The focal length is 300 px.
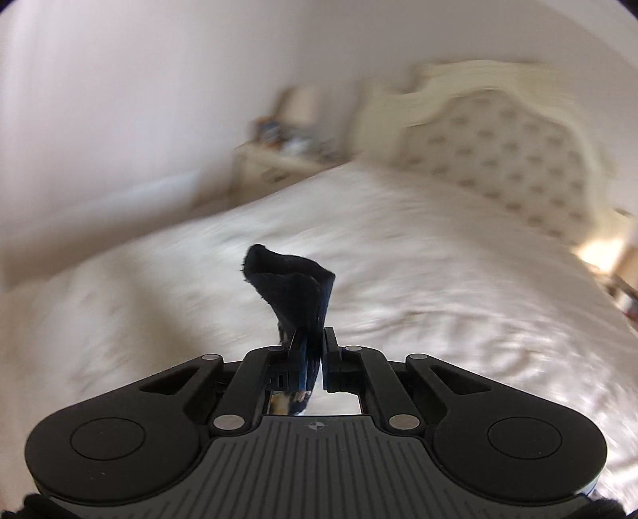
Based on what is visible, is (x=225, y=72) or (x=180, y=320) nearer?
(x=180, y=320)

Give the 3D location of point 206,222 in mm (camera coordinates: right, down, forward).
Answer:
(-220, -86, 545)

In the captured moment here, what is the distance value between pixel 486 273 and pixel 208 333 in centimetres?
79.2

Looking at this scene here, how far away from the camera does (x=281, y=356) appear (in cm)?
10.3

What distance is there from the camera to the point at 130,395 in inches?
2.46

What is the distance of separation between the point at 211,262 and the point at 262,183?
3.482ft

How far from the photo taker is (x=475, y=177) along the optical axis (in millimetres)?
1396

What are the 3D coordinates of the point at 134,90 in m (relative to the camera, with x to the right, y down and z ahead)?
(-0.690, -0.658, 0.801)

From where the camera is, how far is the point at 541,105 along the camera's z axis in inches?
37.91

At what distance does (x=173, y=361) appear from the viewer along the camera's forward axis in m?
0.326

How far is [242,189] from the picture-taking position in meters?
1.514

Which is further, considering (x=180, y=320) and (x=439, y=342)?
(x=439, y=342)

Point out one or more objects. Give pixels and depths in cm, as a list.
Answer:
- headboard [518, 160]: 122.3 cm
- bed [459, 280]: 71.7 cm
- nightstand [279, 164]: 138.2 cm

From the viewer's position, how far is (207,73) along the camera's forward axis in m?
1.047

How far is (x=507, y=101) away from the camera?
3.623 ft

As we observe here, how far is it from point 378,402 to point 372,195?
974 millimetres

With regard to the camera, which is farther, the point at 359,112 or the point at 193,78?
the point at 359,112

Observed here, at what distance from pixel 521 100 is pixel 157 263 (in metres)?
1.616
